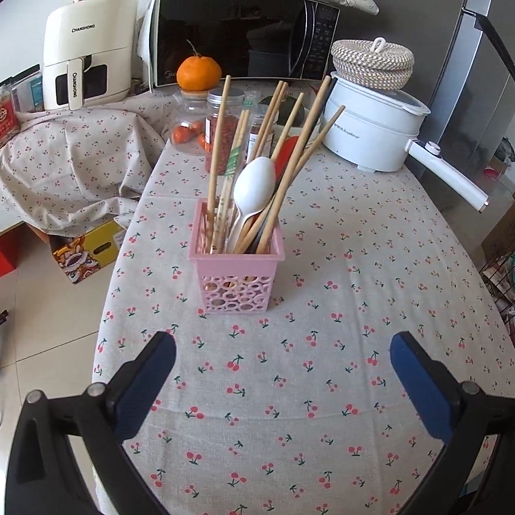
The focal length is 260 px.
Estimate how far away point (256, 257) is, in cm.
19.9
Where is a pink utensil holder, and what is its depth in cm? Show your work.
Pixel: (234, 282)
Edges: (189, 253), (276, 268)
Size in the image = sqrt((276 - 189)^2 + (268 - 253)^2) = 88 px
Real size: about 7.3 cm
Distance from the camera = focal length * real size / size in the image = 260 * 7.3 / 88 = 21.6 cm
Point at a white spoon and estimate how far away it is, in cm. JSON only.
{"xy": [254, 184], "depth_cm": 21.4}
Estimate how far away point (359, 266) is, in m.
0.346
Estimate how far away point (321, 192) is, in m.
0.438
